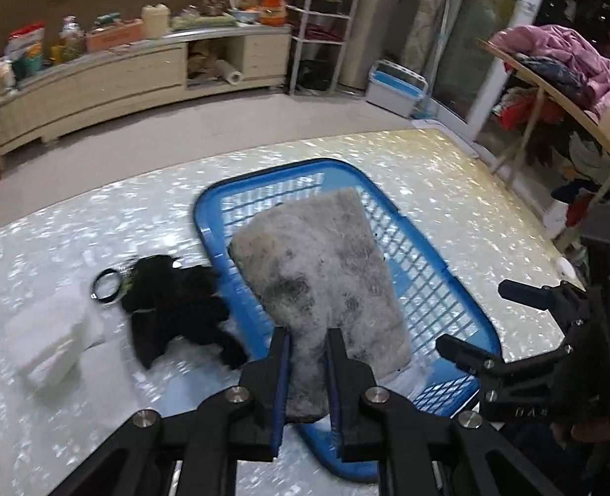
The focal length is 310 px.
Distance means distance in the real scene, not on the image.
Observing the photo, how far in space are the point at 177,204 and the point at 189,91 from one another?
50.43 inches

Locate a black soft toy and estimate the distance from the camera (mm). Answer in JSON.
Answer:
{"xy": [177, 306], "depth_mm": 284}

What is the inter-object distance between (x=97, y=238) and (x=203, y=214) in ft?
0.782

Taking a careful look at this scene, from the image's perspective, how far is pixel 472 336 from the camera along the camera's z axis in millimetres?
240

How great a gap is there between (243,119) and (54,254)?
4.065 feet

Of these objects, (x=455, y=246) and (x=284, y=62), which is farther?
(x=284, y=62)

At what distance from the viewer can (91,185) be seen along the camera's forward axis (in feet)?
3.174

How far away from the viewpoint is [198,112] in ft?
4.481

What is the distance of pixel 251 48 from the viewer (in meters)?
1.345

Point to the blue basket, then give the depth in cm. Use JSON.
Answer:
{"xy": [474, 316], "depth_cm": 23.7}

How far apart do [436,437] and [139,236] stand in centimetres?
40.6

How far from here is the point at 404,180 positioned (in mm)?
544

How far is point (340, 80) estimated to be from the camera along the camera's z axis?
1.781 m

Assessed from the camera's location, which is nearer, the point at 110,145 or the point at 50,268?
the point at 50,268

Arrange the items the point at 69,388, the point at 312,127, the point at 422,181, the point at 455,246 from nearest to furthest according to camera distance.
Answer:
the point at 69,388 < the point at 455,246 < the point at 422,181 < the point at 312,127

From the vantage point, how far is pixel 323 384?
4.36 inches

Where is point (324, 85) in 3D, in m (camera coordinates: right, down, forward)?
(0.124, -1.027, 1.719)

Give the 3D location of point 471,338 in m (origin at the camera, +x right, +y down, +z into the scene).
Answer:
(0.153, 0.082, 0.241)

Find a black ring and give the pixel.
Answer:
(106, 286)

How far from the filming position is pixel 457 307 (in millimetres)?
254
